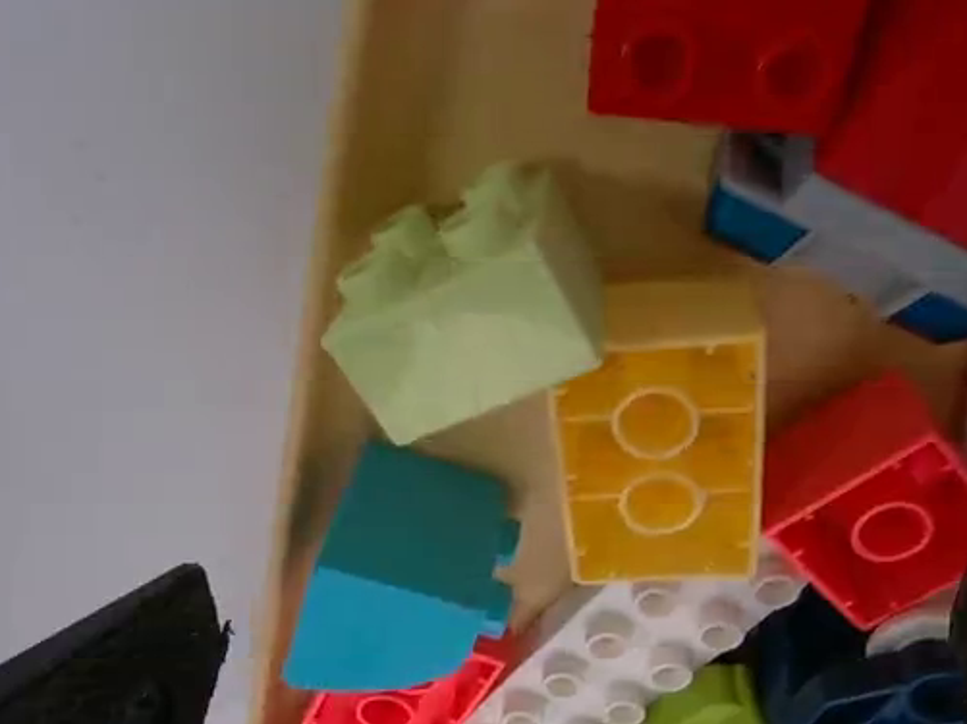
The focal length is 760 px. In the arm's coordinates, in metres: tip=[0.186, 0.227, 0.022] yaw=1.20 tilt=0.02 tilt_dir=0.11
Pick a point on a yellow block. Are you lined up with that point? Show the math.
Yellow block: pixel (659, 485)
Where the gripper would land: (583, 464)
Error right in the picture ~ 0.012 m
Error up in the picture ~ -0.006 m
Picture right, in the arm's axes = (cos(yaw), sin(yaw)) = (cos(1.20), sin(1.20)) = (0.362, 0.932)
Picture up, in the arm's axes = (-sin(yaw), cos(yaw)) = (-0.932, 0.362)
Move = error right * picture right + error up * picture up = 0.012 * (0.362, 0.932) + (-0.006) * (-0.932, 0.362) = (0.010, 0.009) m
Goal = tip + move = (0.186, 0.227) + (0.010, 0.009) = (0.196, 0.236) m
Distance to move = sqrt(0.010**2 + 0.009**2) = 0.013 m
Lined up (within 0.02 m)? 0.013 < 0.02, so yes
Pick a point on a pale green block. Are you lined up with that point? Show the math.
Pale green block: pixel (473, 309)
Where the gripper would land: (583, 464)
Error right in the picture ~ -0.014 m
Error up in the picture ~ 0.031 m
Picture right, in the arm's axes = (cos(yaw), sin(yaw)) = (cos(1.20), sin(1.20)) = (0.362, 0.932)
Picture up, in the arm's axes = (-sin(yaw), cos(yaw)) = (-0.932, 0.362)
Move = error right * picture right + error up * picture up = -0.014 * (0.362, 0.932) + 0.031 * (-0.932, 0.362) = (-0.034, -0.002) m
Goal = tip + move = (0.186, 0.227) + (-0.034, -0.002) = (0.152, 0.225) m
Distance to move = sqrt((-0.034)**2 + (-0.002)**2) = 0.034 m
Lined up (within 0.02 m)? 0.034 >= 0.02, so no
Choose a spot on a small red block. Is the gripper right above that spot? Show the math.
Small red block: pixel (890, 493)
Where the gripper would land: (583, 464)
Error right in the picture ~ 0.049 m
Error up in the picture ~ -0.005 m
Picture right, in the arm's axes = (cos(yaw), sin(yaw)) = (cos(1.20), sin(1.20)) = (0.362, 0.932)
Picture up, in the arm's axes = (-sin(yaw), cos(yaw)) = (-0.932, 0.362)
Move = error right * picture right + error up * picture up = 0.049 * (0.362, 0.932) + (-0.005) * (-0.932, 0.362) = (0.022, 0.044) m
Goal = tip + move = (0.186, 0.227) + (0.022, 0.044) = (0.208, 0.271) m
Distance to move = sqrt(0.022**2 + 0.044**2) = 0.049 m
Lined up (within 0.02 m)? 0.049 >= 0.02, so no
